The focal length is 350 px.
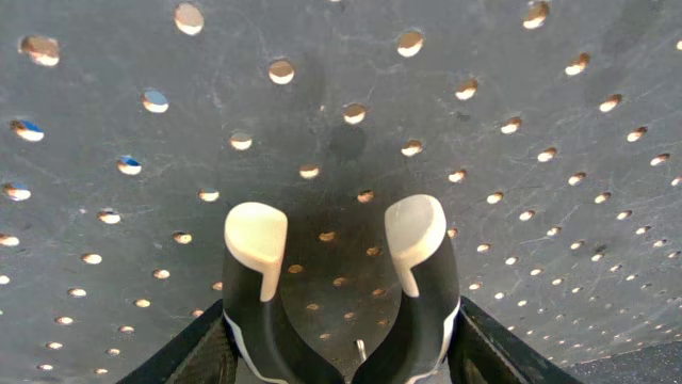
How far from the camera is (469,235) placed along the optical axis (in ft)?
0.398

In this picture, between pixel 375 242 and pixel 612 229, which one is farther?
pixel 612 229

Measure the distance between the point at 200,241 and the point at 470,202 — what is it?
8.7 centimetres

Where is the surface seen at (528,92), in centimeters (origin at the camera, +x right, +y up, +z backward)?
(5.1, 2.6, -9.0)

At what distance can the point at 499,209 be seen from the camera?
119 mm

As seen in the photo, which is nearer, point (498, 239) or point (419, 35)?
point (419, 35)

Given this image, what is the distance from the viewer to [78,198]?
3.57 inches

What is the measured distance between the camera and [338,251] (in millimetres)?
117

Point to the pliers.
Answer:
[416, 266]

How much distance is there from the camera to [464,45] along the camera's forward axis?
79 millimetres

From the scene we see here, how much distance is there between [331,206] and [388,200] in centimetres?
1.7

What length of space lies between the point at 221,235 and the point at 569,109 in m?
0.107

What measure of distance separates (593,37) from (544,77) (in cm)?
1.3

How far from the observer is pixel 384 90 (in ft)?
0.274

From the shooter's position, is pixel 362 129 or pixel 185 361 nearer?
pixel 185 361

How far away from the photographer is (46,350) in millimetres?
130

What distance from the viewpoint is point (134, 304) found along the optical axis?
0.124 metres

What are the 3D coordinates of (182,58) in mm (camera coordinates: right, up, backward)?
(-31, 28, -71)
